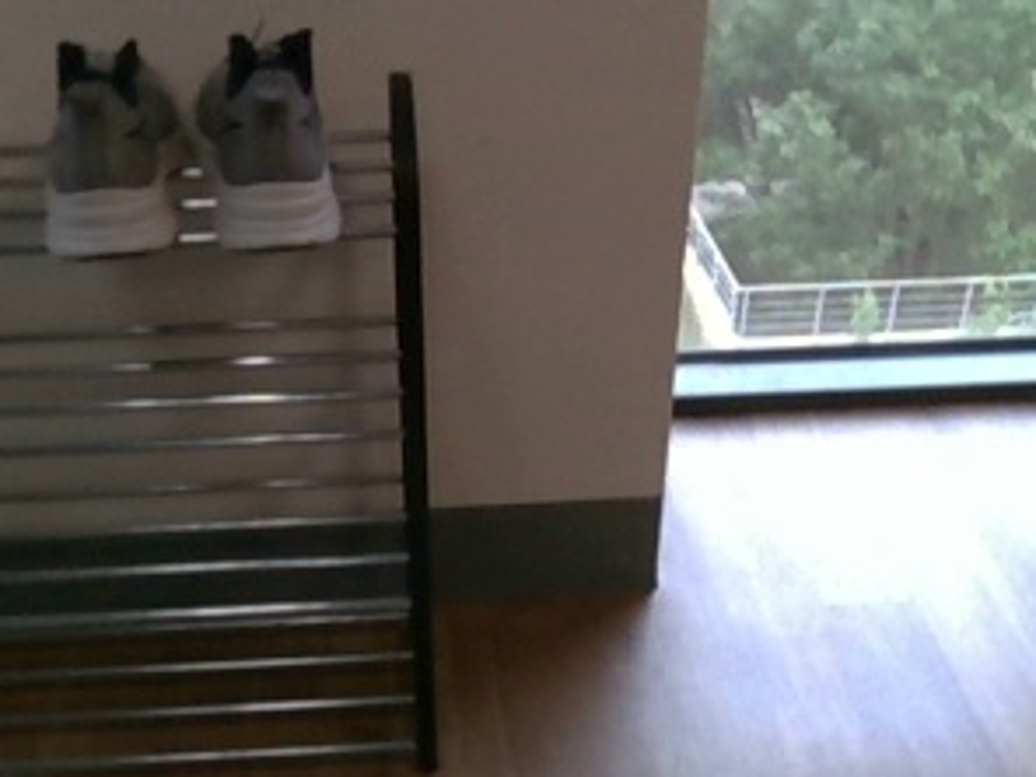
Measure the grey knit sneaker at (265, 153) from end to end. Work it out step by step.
Physical size ~ 13.8 cm
Opposite edges: (247, 38), (281, 245)
Size in the image = sqrt((281 - 247)**2 + (245 - 38)**2) = 210 px
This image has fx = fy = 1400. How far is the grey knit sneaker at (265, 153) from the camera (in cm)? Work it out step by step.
Depth = focal length * physical size / size in the image = 1400 * 13.8 / 210 = 92.0 cm
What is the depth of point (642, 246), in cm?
115.0
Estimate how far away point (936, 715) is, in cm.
120.3
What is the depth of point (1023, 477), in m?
1.520
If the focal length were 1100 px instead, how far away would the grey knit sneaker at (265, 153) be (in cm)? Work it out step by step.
Depth = focal length * physical size / size in the image = 1100 * 13.8 / 210 = 72.3 cm
